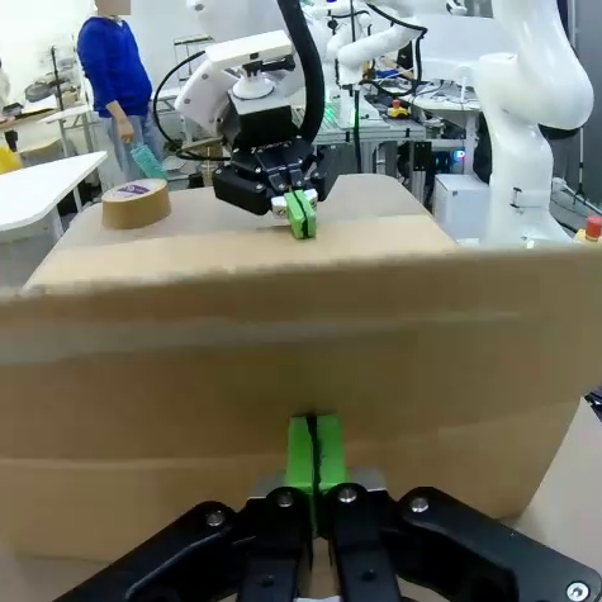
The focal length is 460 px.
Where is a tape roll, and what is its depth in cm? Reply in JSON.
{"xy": [134, 204], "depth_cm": 69.3}
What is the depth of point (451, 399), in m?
0.16
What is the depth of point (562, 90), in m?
0.51
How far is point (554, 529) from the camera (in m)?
0.23
